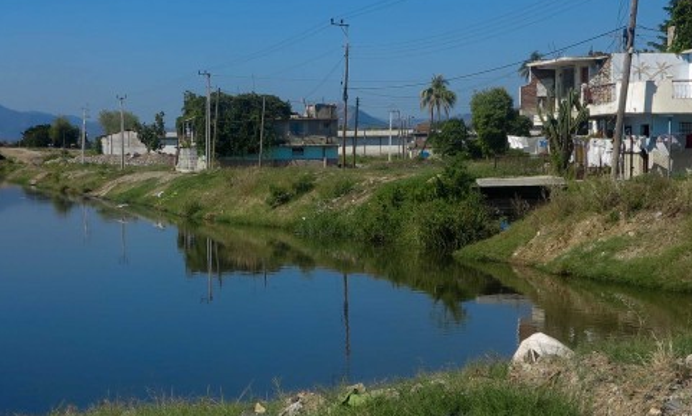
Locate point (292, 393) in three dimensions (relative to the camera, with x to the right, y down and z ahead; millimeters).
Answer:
(-727, 2533, 14072)

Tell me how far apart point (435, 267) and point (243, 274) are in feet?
20.7

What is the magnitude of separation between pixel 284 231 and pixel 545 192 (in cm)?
1356

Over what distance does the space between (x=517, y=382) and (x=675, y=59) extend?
3250 cm

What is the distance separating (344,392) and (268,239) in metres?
32.7

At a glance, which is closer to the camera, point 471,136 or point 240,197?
point 240,197

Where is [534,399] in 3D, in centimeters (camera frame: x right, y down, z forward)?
(187, 190, 1027)

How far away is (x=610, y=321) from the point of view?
2299 cm

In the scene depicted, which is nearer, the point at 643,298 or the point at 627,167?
the point at 643,298

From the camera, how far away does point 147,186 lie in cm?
7563

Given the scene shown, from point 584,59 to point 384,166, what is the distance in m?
16.0

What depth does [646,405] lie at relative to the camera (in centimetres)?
990

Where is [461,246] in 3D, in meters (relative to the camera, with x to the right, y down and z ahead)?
(4.16, 1.42, 37.74)

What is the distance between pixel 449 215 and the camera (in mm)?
38182

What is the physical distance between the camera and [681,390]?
33.3ft

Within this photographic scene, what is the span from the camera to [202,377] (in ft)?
56.1

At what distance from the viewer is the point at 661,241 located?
3009 centimetres

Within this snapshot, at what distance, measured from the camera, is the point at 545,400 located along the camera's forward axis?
10226 millimetres

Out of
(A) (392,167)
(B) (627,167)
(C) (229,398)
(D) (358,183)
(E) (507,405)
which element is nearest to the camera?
(E) (507,405)

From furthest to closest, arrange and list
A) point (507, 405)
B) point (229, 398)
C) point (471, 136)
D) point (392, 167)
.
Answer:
point (471, 136) > point (392, 167) > point (229, 398) > point (507, 405)

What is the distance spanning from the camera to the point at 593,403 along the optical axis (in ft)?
33.4

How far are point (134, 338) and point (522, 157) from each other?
101 ft

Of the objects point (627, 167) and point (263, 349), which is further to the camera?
point (627, 167)
